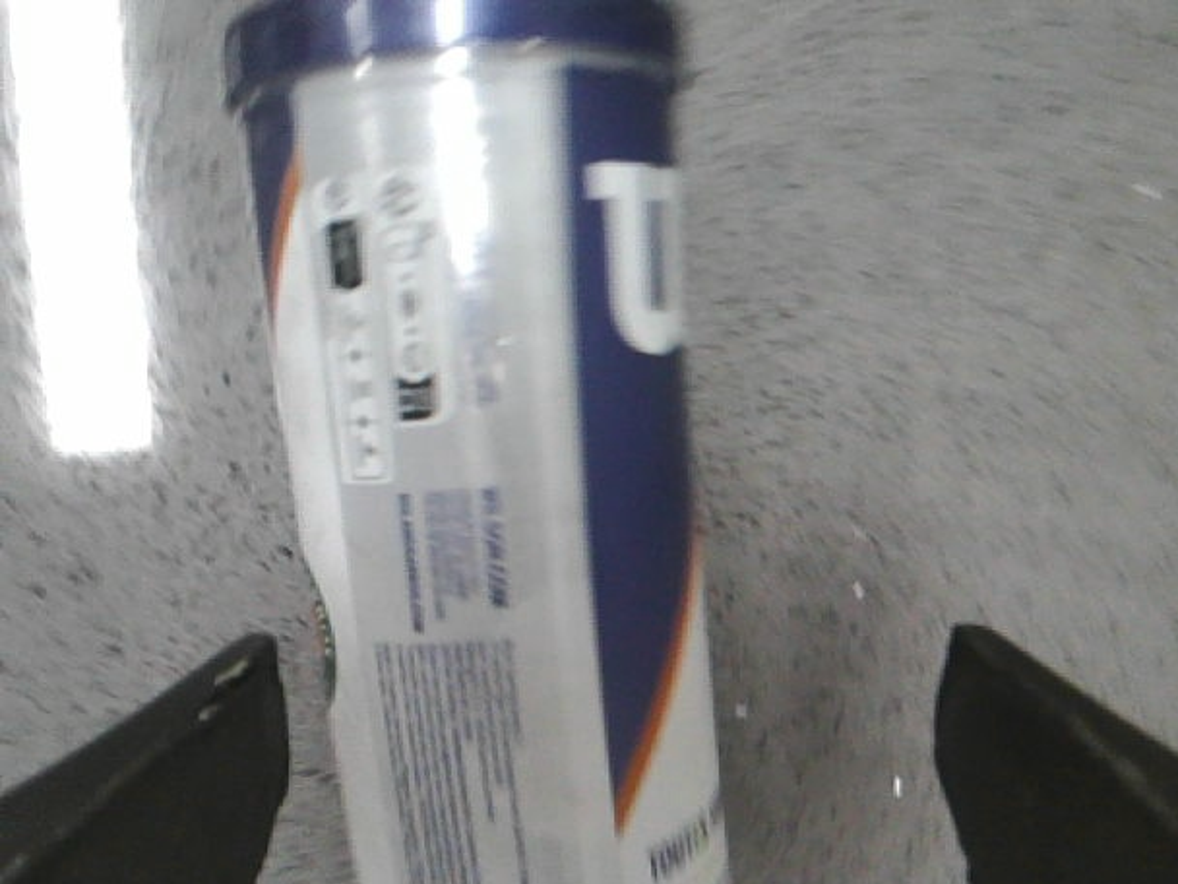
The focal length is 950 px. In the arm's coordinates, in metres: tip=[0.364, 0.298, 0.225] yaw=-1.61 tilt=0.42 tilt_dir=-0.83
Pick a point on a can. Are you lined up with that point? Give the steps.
Can: at (462, 165)
Where the gripper would land: (625, 691)
Offset right in the picture ≈ -0.019 m
Offset up in the picture ≈ 0.063 m
Picture right, in the arm's axes = (cos(yaw), sin(yaw)) = (cos(-1.61), sin(-1.61)) = (-0.039, -0.999)
Picture up, in the arm's axes = (-sin(yaw), cos(yaw)) = (0.999, -0.039)
Move = offset right × picture right + offset up × picture up = -0.019 × (-0.039, -0.999) + 0.063 × (0.999, -0.039) = (0.064, 0.017) m
Goal = tip + move = (0.364, 0.298) + (0.064, 0.017) = (0.428, 0.315) m
Distance to move = √(0.064² + 0.017²) = 0.066 m
Lined up (within 0.02 m)? 0.066 ≥ 0.02, so no
